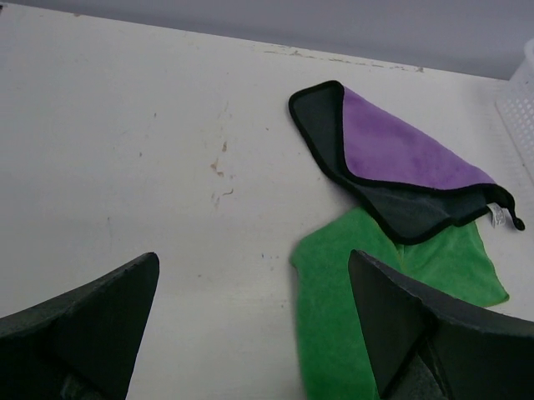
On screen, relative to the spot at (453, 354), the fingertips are higher.
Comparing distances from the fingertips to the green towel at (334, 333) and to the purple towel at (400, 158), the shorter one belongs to the green towel.
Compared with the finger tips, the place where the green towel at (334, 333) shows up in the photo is lower.
